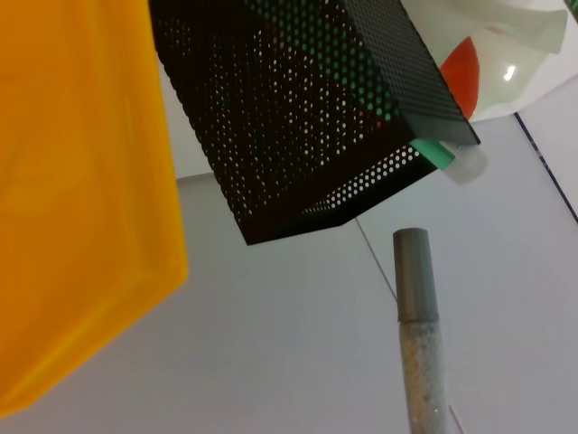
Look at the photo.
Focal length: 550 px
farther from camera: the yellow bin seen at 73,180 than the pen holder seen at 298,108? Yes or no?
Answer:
no
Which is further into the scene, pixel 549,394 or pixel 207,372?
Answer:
pixel 549,394
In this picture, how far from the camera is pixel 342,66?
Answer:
167 mm
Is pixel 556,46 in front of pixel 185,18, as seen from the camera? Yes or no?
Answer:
no
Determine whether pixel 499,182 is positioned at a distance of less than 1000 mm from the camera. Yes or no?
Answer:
yes
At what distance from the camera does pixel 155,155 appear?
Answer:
118 mm
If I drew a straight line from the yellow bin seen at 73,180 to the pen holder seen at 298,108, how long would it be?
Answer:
74 mm
